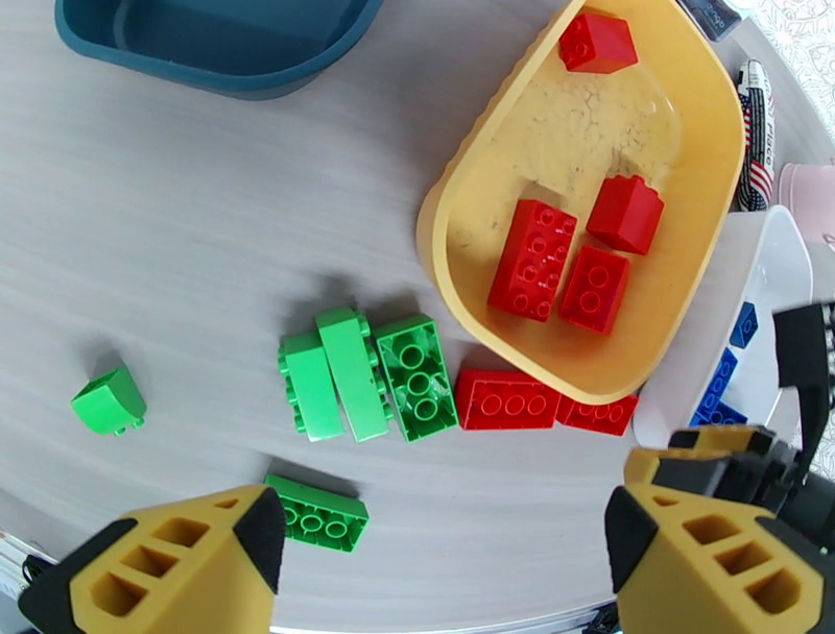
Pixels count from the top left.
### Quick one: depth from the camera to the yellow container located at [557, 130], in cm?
Close to 25.0 cm.

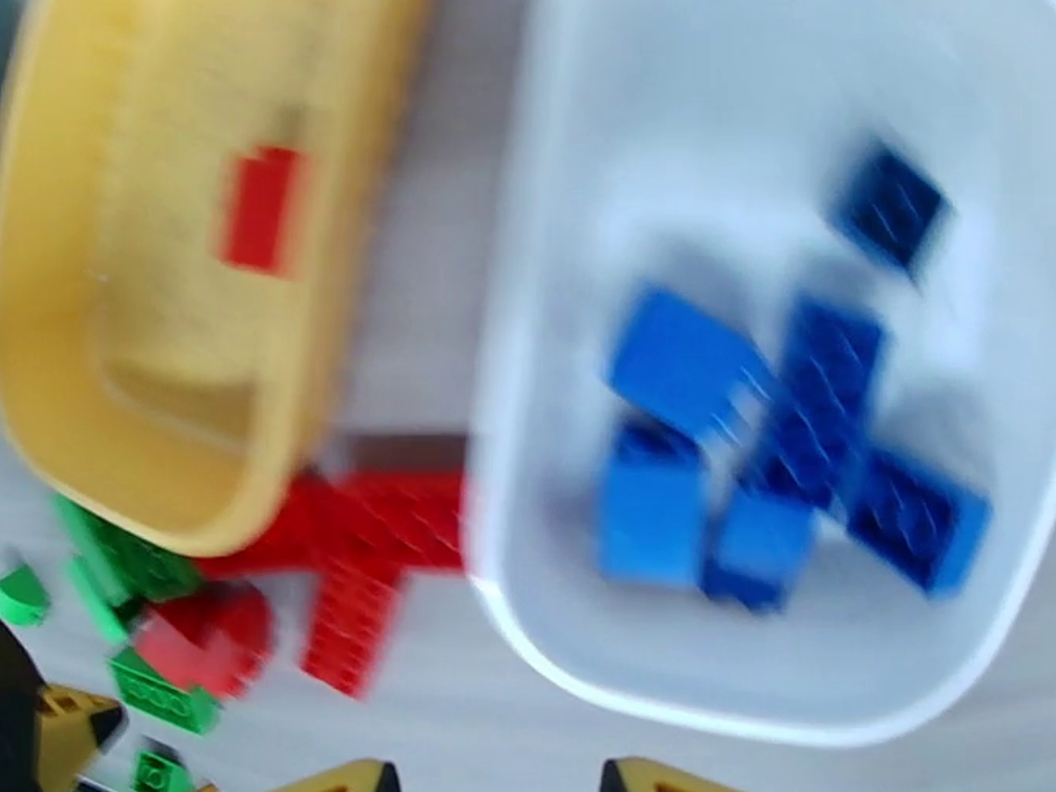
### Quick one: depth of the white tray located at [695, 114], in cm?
Close to 18.0 cm.

